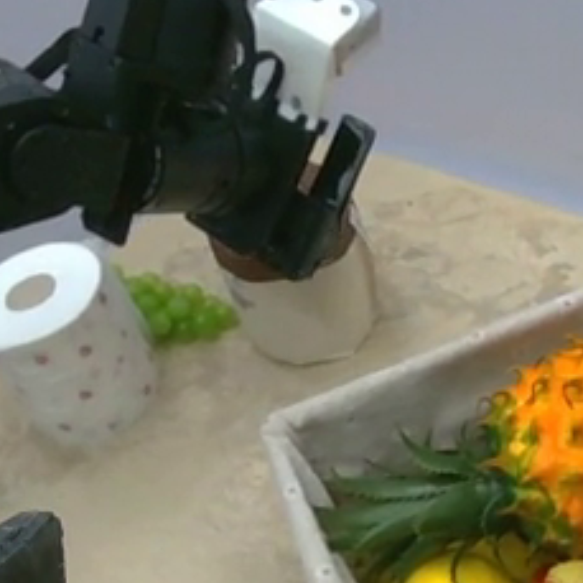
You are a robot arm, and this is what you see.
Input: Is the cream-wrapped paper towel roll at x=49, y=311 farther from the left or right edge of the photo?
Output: right
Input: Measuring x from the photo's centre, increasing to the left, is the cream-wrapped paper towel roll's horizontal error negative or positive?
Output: positive
